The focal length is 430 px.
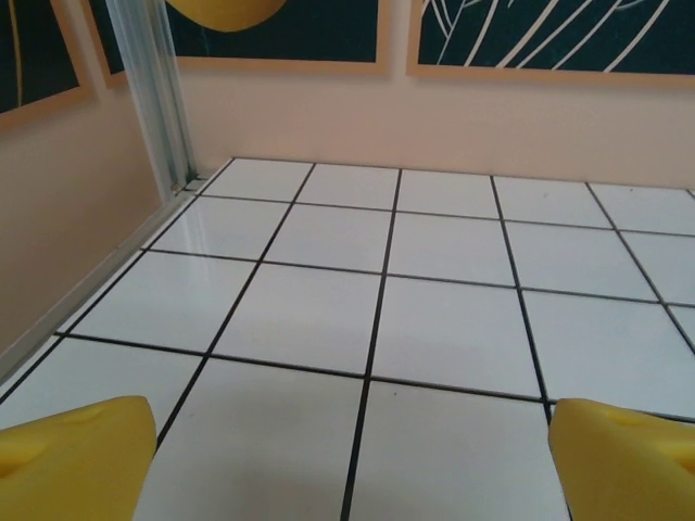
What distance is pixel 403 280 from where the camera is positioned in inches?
12.83

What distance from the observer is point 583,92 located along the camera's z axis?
0.415 m

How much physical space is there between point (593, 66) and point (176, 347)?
1.431ft

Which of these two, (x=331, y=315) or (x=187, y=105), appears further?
(x=187, y=105)

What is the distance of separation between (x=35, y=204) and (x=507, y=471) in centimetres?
38.6

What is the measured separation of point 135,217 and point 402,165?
0.991ft

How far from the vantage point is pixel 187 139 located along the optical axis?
513 mm

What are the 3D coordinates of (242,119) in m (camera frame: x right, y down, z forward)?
(-0.118, -0.164, 0.492)

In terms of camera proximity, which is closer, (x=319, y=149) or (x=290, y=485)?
(x=290, y=485)

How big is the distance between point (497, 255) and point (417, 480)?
0.675 feet

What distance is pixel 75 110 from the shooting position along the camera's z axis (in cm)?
37.8

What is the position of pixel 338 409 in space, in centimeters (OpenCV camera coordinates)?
(-0.4, 8.0, 23.4)

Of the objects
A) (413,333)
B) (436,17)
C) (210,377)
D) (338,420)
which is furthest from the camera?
(436,17)

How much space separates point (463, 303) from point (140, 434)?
25.0 cm

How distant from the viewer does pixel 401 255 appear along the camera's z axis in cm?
35.1

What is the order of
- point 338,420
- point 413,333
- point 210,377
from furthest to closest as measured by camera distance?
point 413,333, point 210,377, point 338,420

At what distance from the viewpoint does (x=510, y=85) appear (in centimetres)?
42.2

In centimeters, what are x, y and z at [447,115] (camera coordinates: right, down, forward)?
(10.8, -15.5, 45.0)

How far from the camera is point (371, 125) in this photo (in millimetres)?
470

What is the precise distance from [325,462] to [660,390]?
19.4 centimetres

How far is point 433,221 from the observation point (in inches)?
15.56

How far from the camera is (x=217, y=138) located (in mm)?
511

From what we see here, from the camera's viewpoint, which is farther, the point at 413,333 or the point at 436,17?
the point at 436,17
